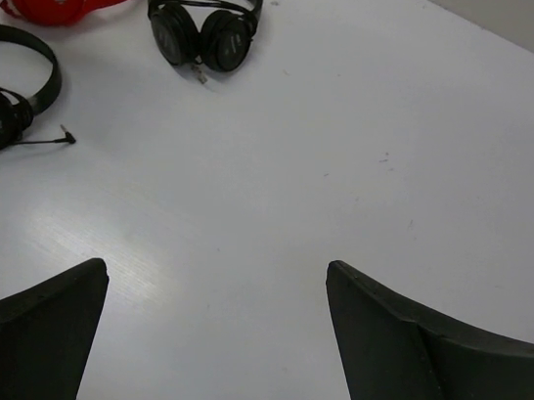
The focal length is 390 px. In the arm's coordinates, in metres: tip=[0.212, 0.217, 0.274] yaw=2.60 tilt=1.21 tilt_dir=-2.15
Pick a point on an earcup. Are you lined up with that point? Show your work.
Earcup: at (226, 38)
Going straight down, the gripper lands at: (204, 321)
Gap right in the picture ≈ 0.016 m
Gap up in the picture ≈ 0.317 m
Picture right, in the arm's axes = (cos(yaw), sin(yaw)) = (cos(2.60), sin(2.60)) = (-0.857, 0.516)
Picture up, in the arm's axes = (-sin(yaw), cos(yaw)) = (-0.516, -0.857)
Move = gap right × picture right + gap up × picture up = 0.016 × (-0.857, 0.516) + 0.317 × (-0.516, -0.857) = (-0.177, -0.263) m
Target = tip + move = (0.212, 0.217) + (-0.177, -0.263) = (0.035, -0.046) m
Length of the move = √((-0.177)² + (-0.263)²) = 0.317 m
Lined up (within 0.02 m)? 0.317 ≥ 0.02, so no
